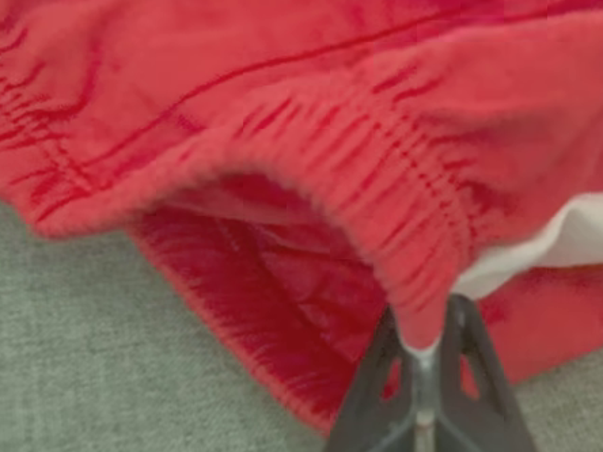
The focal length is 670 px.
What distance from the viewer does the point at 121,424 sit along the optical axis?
4.74 inches

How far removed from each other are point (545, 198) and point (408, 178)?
0.03 meters

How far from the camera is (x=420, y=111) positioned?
0.311 feet

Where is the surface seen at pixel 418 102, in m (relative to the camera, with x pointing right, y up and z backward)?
(0.017, 0.018, -0.096)

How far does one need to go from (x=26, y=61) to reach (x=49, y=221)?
3.0 centimetres

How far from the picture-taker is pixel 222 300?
13.2 cm

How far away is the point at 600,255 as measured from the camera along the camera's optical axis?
0.12 m

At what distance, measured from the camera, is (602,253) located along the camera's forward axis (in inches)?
4.82

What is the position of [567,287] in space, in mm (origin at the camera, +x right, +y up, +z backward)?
(57, -13, -134)

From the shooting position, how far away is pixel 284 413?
12.5cm

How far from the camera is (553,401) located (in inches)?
5.19

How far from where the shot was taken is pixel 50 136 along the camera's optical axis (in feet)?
0.43

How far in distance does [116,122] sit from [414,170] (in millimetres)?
66

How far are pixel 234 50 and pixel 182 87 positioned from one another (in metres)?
0.01

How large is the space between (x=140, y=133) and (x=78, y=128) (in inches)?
0.45

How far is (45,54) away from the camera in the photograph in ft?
0.43

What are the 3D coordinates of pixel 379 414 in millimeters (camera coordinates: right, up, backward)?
(10, -23, -79)
